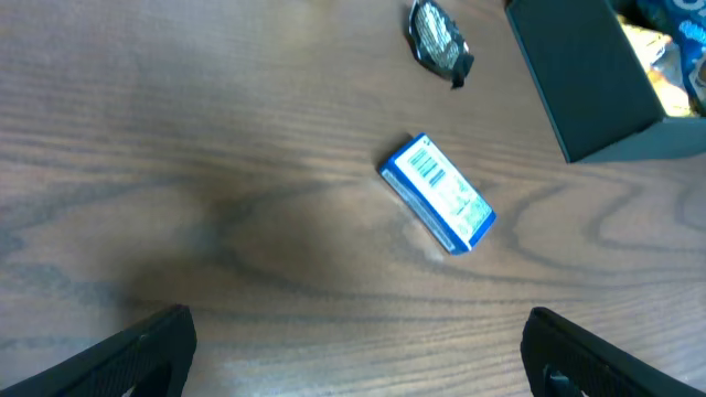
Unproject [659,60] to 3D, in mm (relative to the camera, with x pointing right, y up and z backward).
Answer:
(307, 141, -359)

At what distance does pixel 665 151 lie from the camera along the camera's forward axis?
35.3cm

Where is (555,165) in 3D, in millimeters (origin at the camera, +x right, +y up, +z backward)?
(176, 29, -313)

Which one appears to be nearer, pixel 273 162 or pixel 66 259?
pixel 66 259

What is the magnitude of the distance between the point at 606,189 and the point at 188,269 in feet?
1.16

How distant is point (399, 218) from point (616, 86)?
209mm

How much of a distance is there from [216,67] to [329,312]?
6.47 inches

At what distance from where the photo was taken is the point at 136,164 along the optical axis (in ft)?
0.61

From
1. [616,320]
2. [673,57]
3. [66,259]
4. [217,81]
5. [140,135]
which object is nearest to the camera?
[66,259]

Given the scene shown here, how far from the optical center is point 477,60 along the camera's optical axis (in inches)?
12.74

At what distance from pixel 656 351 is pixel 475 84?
26.0cm

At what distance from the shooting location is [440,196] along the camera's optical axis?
0.740 feet

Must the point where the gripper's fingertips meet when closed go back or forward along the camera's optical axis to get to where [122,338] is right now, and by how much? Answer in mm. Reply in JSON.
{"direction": "back", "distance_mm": 22}

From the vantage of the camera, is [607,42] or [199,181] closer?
[199,181]

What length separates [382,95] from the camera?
267 millimetres

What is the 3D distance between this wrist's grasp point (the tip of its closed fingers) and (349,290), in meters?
0.11

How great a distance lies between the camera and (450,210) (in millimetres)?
225

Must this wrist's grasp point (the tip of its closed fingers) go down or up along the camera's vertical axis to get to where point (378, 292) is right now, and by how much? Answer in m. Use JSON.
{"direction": "down", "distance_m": 0.022}

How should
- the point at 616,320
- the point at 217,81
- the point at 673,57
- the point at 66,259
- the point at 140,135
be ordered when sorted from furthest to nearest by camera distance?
the point at 673,57 > the point at 616,320 > the point at 217,81 > the point at 140,135 > the point at 66,259

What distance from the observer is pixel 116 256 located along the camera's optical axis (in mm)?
170

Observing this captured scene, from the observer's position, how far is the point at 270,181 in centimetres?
21.1

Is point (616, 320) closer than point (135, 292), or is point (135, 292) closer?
point (135, 292)

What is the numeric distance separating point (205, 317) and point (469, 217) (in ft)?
0.53

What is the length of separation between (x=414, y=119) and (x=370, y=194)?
3.00 inches

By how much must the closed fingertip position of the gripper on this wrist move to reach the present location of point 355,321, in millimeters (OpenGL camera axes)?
(1, -35, -107)

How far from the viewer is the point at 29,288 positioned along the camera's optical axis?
0.15 metres

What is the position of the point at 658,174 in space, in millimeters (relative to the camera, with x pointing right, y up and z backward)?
(316, 26, -371)
